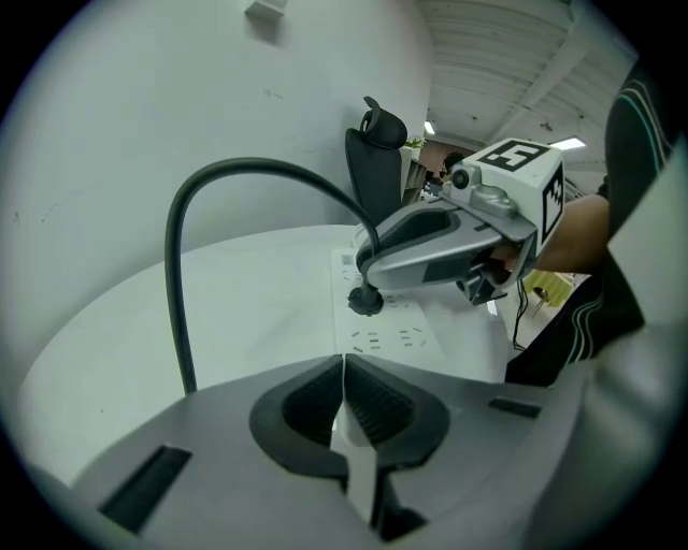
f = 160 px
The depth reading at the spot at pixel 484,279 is 13.1cm.
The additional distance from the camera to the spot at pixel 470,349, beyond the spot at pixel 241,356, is 2.7cm.
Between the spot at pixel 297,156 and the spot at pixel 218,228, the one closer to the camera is the spot at pixel 218,228.
